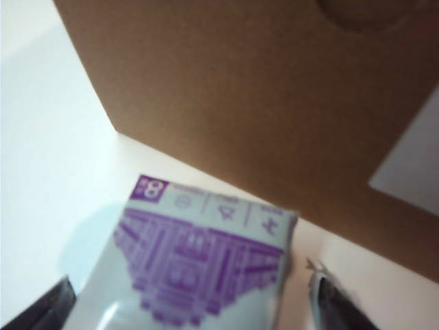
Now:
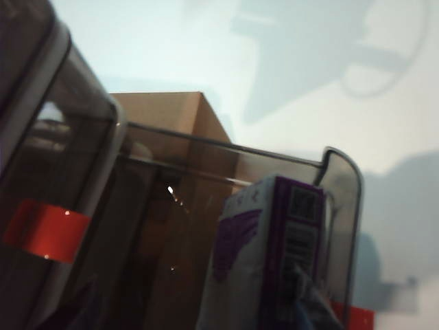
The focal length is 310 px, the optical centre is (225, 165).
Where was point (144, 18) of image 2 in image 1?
out of view
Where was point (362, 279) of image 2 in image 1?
out of view
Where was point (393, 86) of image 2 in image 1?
out of view
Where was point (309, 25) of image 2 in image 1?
out of view
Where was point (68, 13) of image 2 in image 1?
out of view
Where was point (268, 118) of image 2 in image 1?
out of view
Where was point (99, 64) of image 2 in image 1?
out of view
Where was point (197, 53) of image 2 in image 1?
out of view
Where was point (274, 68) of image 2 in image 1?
out of view
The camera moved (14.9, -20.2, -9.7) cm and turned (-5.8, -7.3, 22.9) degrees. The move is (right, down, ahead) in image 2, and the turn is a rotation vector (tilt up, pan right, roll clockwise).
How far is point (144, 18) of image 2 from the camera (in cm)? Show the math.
In image 1: out of view, so can't triangulate
Depth by eye: about 39.9 cm
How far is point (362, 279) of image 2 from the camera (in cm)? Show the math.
In image 1: out of view, so can't triangulate
Depth by eye: about 21.0 cm
